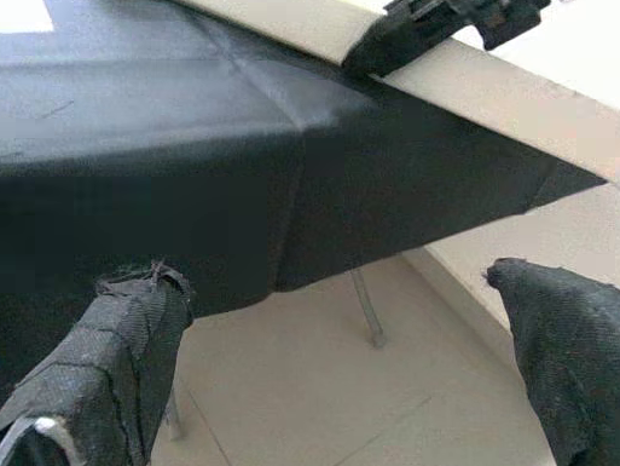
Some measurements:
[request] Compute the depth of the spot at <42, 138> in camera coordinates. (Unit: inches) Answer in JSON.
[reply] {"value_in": 6.8}
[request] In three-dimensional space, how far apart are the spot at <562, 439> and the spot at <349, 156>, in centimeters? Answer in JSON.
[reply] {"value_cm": 19.0}
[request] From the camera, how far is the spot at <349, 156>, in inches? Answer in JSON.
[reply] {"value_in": 9.9}
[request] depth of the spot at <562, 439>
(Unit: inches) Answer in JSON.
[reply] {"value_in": 3.0}
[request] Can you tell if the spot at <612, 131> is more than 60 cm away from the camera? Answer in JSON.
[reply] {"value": false}
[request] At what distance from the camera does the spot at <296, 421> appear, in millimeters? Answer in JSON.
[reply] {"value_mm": 881}
